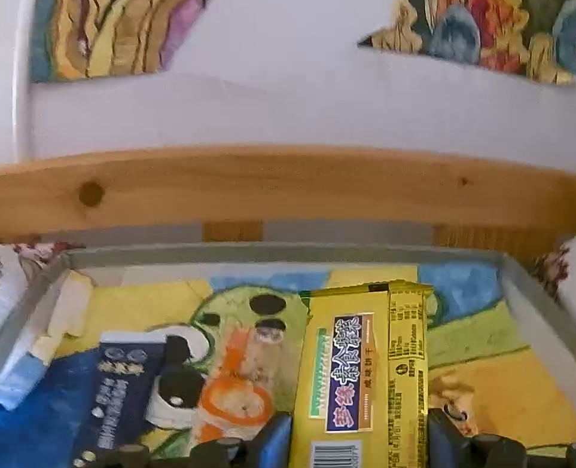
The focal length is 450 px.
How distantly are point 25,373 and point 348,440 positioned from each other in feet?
0.655

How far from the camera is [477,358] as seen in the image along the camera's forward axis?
25.7cm

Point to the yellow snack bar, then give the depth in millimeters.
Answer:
(363,407), 129 millimeters

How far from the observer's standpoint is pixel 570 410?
8.18 inches

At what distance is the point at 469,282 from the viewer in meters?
0.316

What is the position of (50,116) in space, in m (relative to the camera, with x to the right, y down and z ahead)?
(-0.212, -0.111, 0.345)

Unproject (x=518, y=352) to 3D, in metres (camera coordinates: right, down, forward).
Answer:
(0.153, 0.077, 0.260)

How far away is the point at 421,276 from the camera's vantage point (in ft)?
1.049

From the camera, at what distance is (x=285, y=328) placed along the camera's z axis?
0.281 meters

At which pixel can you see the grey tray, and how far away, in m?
(540, 310), 0.267 m

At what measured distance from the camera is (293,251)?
0.323m

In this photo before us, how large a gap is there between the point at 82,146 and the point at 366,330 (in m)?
0.315

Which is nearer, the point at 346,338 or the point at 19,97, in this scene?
the point at 346,338

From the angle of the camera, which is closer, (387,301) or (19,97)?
(387,301)

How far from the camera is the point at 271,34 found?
0.350 m

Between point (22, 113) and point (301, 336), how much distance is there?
31.4 centimetres

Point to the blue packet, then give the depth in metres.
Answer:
(117, 394), 0.215 metres

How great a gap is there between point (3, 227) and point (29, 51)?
15.9 centimetres

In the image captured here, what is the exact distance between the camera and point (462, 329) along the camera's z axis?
0.924 feet
